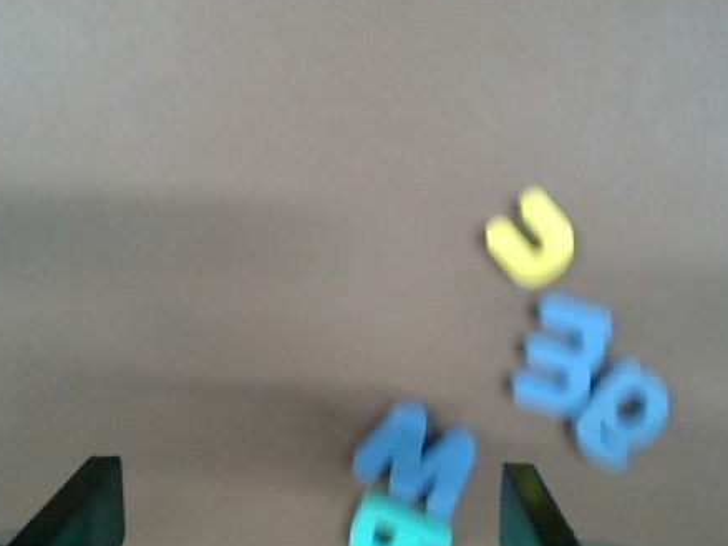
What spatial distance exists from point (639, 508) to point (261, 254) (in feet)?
0.525

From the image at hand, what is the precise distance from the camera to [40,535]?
117 millimetres

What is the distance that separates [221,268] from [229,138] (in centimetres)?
4.5

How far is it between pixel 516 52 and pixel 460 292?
0.265ft

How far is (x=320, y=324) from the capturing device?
0.225 meters

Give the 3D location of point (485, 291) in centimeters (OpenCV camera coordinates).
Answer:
(4.1, 0.6, 21.9)

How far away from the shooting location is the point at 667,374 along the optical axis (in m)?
0.220

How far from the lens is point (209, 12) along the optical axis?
0.678 feet

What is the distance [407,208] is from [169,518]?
14.5cm

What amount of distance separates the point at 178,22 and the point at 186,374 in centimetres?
12.1

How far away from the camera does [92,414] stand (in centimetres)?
23.6

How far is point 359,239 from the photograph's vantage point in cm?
21.9

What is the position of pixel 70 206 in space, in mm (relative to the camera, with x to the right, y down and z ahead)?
(-103, -23, 222)

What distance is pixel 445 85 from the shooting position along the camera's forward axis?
0.208 m

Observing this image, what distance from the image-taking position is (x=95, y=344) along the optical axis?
0.758ft

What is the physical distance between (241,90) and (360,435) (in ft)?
0.415

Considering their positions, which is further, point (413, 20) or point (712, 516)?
point (712, 516)

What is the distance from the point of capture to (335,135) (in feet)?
0.698

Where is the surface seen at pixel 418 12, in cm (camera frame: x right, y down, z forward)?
(1.8, -8.4, 20.4)

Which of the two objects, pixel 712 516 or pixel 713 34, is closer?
pixel 713 34
